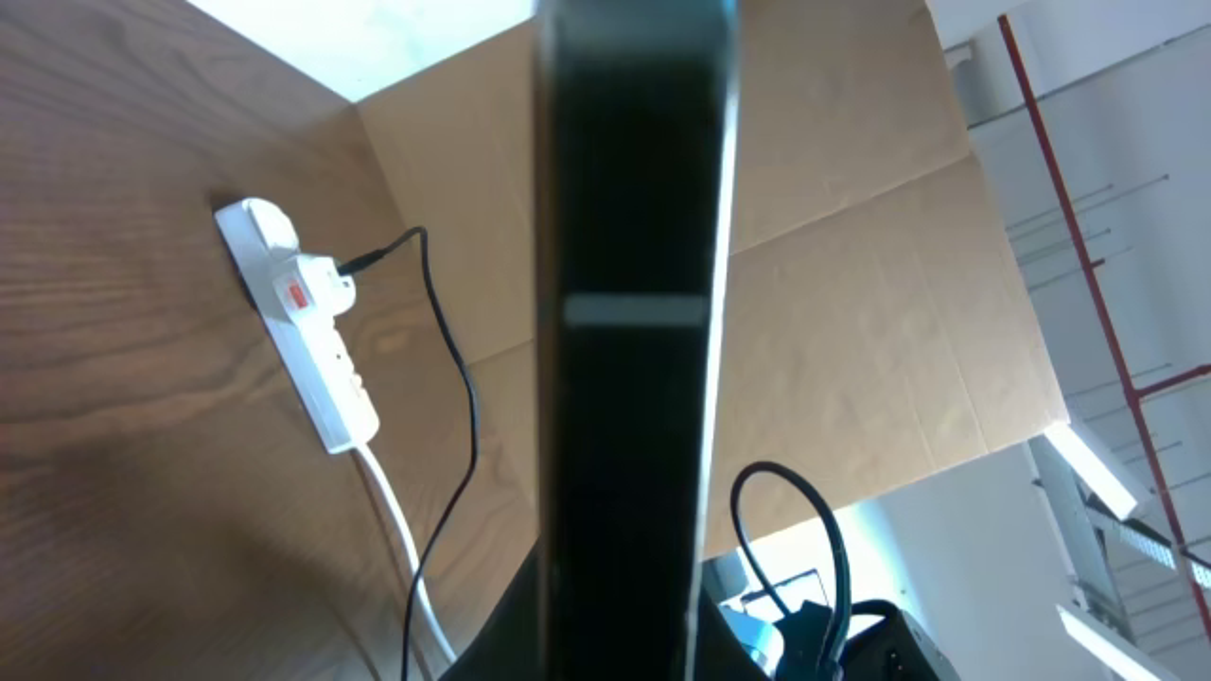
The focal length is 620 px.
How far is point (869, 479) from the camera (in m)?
0.904
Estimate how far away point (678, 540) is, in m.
0.053
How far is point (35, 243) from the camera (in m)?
0.304
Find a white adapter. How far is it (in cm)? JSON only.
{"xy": [299, 292], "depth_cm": 45.0}
